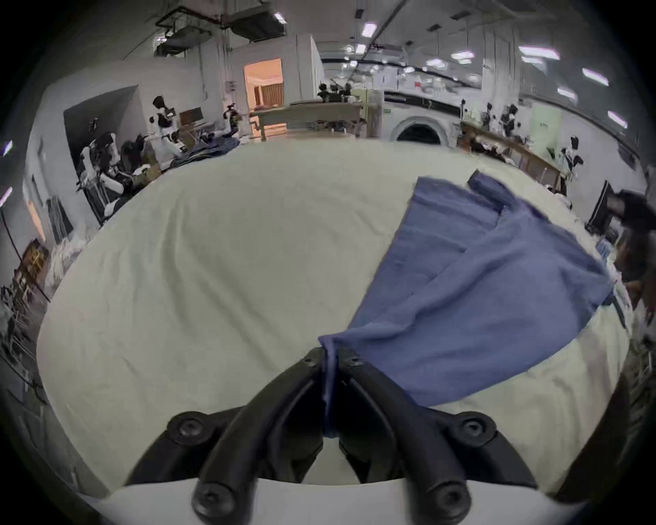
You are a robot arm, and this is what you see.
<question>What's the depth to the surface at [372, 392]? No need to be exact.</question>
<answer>0.09 metres.</answer>
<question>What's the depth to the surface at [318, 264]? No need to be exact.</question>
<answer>0.19 metres.</answer>
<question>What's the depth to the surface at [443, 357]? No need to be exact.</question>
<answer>0.13 metres.</answer>
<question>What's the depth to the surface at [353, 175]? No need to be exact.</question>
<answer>0.37 metres.</answer>
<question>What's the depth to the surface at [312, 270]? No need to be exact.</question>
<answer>0.19 metres.</answer>
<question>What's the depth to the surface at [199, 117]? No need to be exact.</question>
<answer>3.28 metres.</answer>
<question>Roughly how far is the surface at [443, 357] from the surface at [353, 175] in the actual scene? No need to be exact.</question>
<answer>0.35 metres.</answer>
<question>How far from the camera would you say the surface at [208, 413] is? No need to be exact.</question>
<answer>0.09 metres.</answer>
